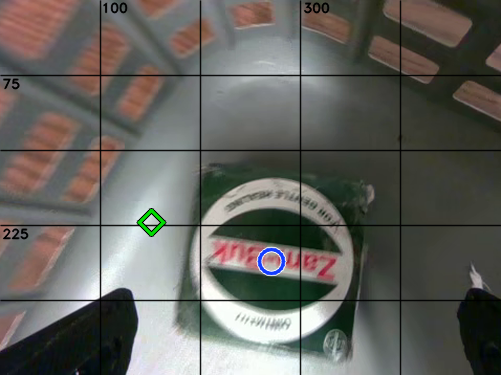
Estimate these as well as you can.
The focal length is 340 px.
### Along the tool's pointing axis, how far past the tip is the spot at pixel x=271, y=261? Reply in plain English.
It's 2.1 centimetres.

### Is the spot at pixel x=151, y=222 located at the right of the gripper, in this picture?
no

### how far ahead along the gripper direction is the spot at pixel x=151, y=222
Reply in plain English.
That'd be 4.7 centimetres.

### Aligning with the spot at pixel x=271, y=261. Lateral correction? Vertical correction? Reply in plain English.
Shift 0.7 centimetres left and 0.0 centimetres up.

